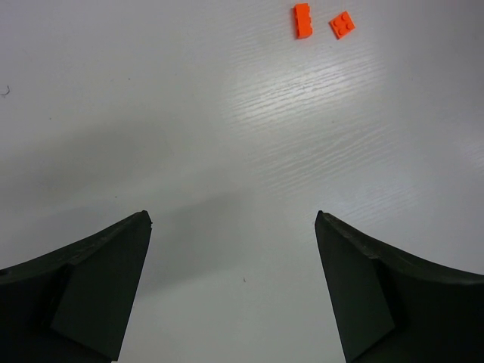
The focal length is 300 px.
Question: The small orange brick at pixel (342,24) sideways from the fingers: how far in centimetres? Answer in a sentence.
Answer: The side offset from the fingertips to the small orange brick at pixel (342,24) works out to 8.8 cm to the right.

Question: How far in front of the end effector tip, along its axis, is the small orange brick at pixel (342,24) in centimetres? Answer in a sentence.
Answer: For the fingertips to be even with the small orange brick at pixel (342,24), the arm must advance 17.1 cm.

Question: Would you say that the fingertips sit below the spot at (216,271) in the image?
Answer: No.

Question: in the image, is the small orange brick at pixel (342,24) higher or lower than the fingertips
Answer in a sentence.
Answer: In the image, the small orange brick at pixel (342,24) appears higher than the fingertips.

